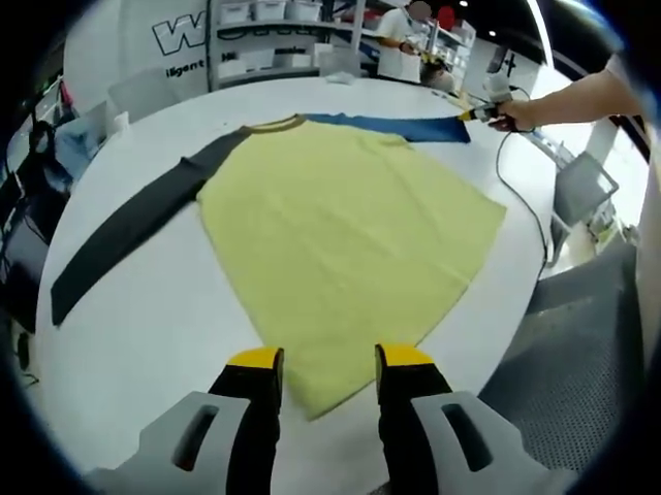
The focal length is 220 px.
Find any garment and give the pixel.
(341, 221)

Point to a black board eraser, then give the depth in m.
Not in view

